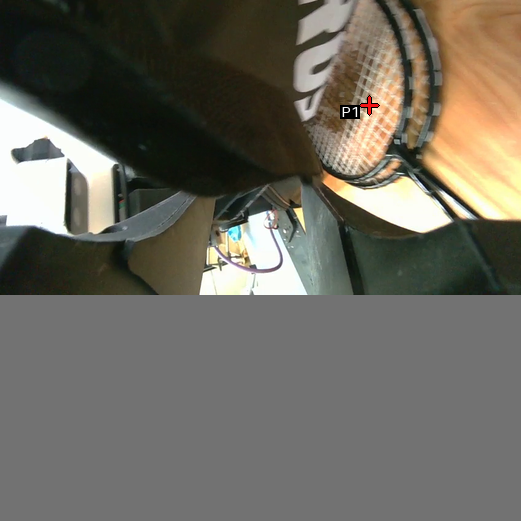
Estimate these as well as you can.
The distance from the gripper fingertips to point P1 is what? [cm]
About 14.8 centimetres.
